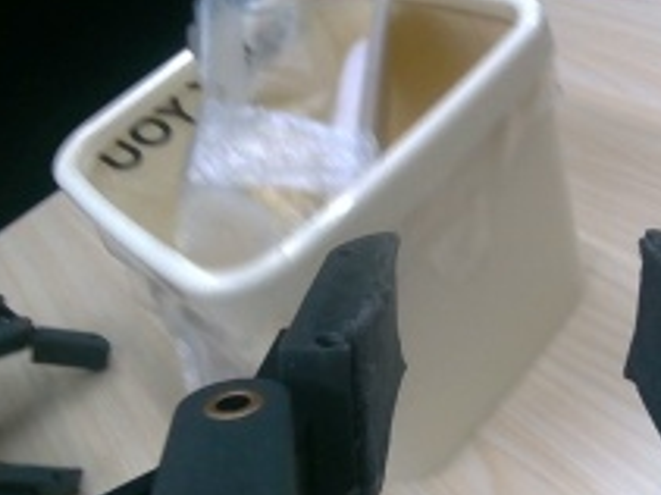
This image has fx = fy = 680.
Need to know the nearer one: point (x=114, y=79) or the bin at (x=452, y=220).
bin at (x=452, y=220)

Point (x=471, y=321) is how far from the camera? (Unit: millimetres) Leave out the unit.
258

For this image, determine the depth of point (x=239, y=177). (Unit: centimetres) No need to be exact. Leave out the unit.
25

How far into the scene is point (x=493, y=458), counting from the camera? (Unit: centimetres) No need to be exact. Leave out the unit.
28

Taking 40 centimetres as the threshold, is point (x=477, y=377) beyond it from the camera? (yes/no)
no

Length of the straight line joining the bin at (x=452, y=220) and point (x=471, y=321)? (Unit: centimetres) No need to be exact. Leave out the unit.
5

